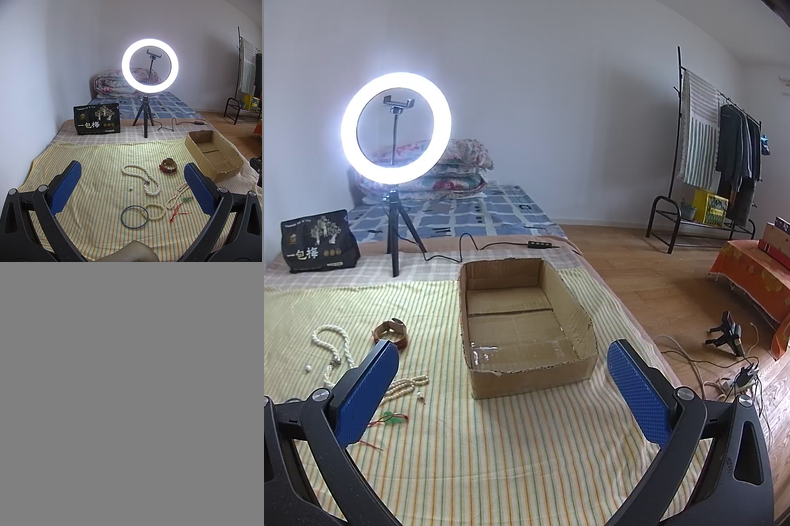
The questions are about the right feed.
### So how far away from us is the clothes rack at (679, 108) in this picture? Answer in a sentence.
From the viewpoint of this photo, the clothes rack at (679, 108) is 132.6 centimetres away.

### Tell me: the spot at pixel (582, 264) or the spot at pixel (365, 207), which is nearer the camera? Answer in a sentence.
Checking the spot at pixel (582, 264) against the spot at pixel (365, 207), the one with less depth is the spot at pixel (582, 264).

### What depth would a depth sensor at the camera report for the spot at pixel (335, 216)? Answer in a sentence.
The z-distance from the camera to the spot at pixel (335, 216) is 48.3 centimetres.

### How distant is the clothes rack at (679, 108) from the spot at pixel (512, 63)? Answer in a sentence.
The actual distance between the spot at pixel (512, 63) and the clothes rack at (679, 108) is close to 126.0 centimetres.

